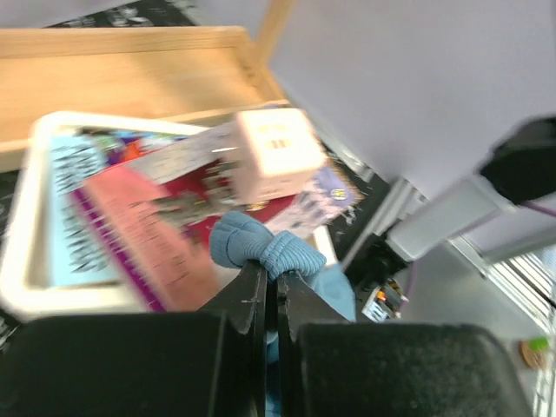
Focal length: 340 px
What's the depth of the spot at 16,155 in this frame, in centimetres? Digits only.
49.8
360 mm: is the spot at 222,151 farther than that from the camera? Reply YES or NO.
NO
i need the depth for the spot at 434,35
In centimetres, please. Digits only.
63.2
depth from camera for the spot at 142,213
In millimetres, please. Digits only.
246
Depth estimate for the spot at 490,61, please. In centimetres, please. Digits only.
60.7
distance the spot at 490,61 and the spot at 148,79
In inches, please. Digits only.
25.8
